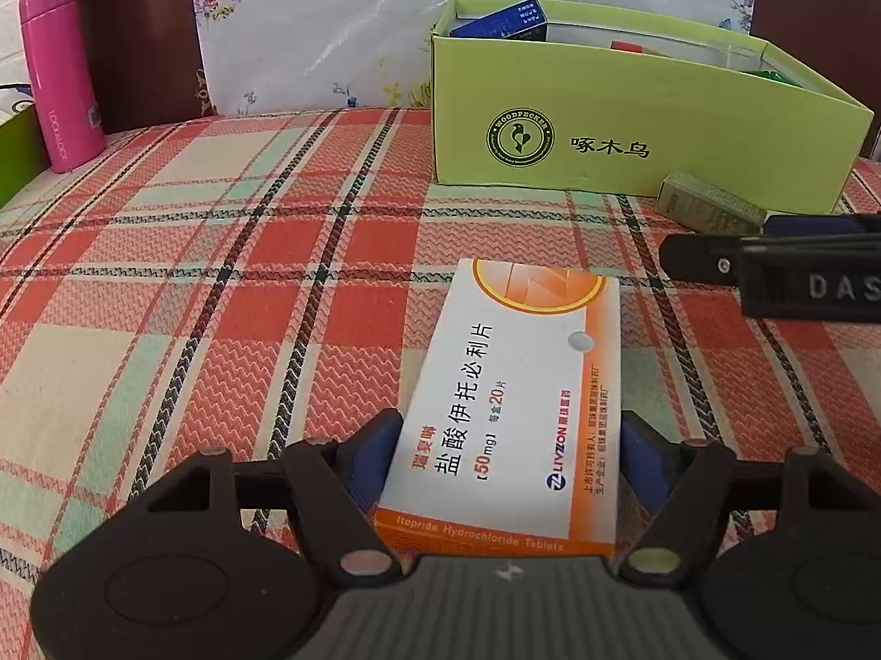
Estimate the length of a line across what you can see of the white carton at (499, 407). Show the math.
Actual size ≈ 6.2 cm
Edge pixels: (410, 404), (619, 413)
Size in the image = √((619 - 410)² + (413 - 404)²) = 209 px
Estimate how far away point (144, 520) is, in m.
0.057
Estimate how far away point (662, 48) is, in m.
0.349
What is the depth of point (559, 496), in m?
0.120
